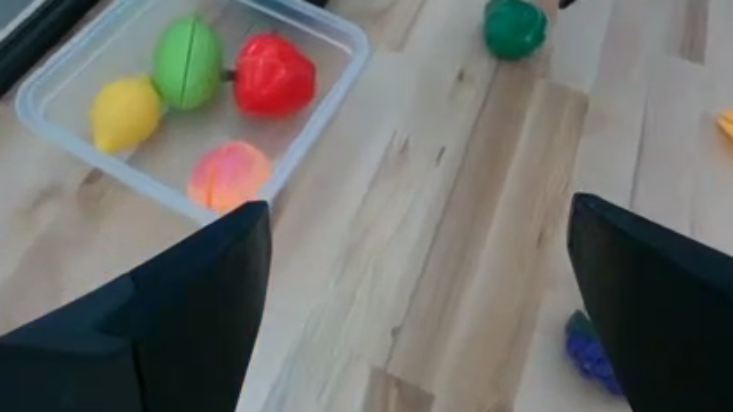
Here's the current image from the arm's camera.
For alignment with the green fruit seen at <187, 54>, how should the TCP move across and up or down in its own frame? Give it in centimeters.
left 13.2 centimeters, down 3.4 centimeters
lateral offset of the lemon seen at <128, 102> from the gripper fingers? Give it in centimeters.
left 16.5 centimeters
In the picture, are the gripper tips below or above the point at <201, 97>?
below
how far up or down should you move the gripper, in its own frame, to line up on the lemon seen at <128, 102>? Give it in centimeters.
down 6.0 centimeters
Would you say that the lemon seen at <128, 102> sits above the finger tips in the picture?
yes
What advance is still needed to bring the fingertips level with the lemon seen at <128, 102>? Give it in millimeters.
approximately 261 millimeters
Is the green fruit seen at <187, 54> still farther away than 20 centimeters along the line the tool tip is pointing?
yes
